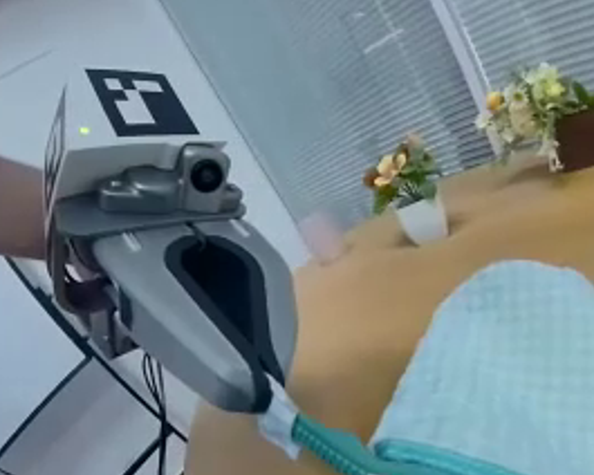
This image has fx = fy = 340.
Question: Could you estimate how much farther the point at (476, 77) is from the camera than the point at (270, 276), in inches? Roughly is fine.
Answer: Estimated 24 in.

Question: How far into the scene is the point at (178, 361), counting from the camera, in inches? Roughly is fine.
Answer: 5 in, roughly.

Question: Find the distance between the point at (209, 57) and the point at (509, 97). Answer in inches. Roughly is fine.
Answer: Straight line: 57 in.

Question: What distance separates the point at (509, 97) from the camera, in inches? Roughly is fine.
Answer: 18 in.

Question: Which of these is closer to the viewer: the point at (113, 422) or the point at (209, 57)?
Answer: The point at (113, 422), it seems.

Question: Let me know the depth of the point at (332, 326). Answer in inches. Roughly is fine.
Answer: Close to 17 in.

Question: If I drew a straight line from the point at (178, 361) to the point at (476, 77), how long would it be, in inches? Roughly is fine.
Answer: approx 37 in

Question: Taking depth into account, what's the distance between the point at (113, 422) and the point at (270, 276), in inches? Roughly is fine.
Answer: About 64 in, straight-line.

